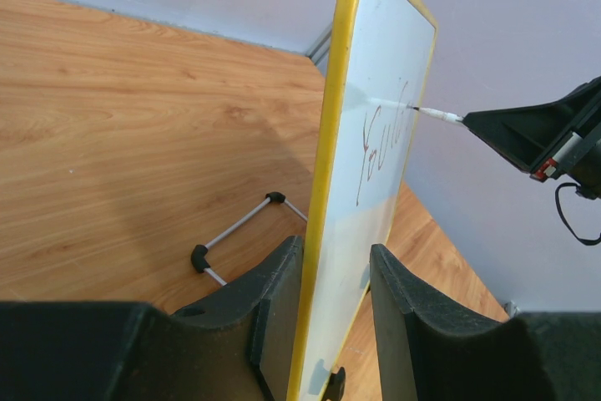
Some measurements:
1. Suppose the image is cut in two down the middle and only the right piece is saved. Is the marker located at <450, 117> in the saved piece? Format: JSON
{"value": "yes"}
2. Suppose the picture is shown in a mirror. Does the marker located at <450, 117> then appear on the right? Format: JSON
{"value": "no"}
